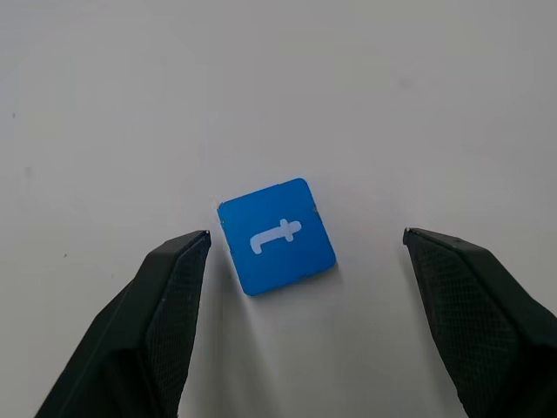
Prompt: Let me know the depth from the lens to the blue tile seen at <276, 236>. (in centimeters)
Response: 10.1 cm.

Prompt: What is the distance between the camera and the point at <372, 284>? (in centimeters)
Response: 10.7 cm.

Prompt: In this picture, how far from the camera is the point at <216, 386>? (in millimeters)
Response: 100 mm.

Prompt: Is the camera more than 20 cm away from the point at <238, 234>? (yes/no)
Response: No.

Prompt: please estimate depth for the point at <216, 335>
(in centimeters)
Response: 10.4 cm.

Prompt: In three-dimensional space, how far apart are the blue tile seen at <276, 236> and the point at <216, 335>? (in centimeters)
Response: 3.5 cm.

